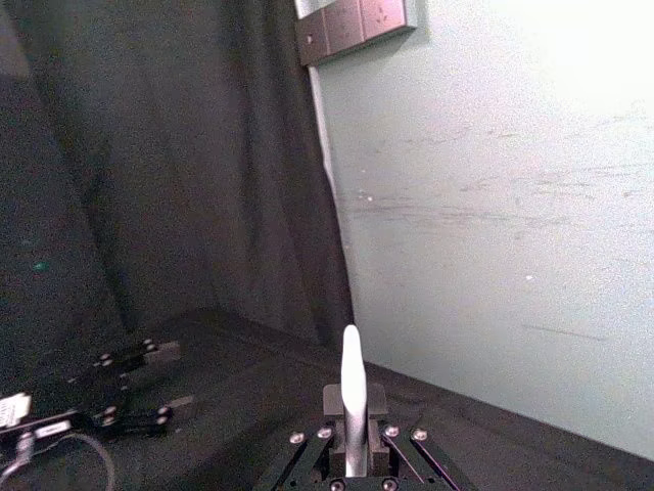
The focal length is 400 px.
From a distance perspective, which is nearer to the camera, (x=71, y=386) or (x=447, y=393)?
(x=71, y=386)

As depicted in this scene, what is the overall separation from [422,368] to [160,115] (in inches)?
29.91

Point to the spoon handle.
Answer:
[351, 394]

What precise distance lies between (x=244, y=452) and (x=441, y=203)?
0.537 meters

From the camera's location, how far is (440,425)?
418 millimetres

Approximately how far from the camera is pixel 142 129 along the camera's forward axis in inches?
29.95

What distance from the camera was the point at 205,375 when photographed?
59.3cm

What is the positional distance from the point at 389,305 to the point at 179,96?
620 mm

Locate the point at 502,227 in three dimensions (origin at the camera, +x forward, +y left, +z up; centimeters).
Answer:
(68.6, -30.0, 3.1)

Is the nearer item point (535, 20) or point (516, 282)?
point (535, 20)

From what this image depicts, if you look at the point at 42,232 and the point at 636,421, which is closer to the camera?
the point at 636,421

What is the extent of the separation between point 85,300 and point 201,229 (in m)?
0.256

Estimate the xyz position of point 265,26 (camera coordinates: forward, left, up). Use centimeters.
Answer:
(82.1, 12.6, 45.1)

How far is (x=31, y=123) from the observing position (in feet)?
2.159

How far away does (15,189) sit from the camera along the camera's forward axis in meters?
0.659

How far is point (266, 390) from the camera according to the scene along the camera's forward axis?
1.744ft

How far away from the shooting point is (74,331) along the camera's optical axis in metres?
0.745

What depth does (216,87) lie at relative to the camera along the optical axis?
81.0cm
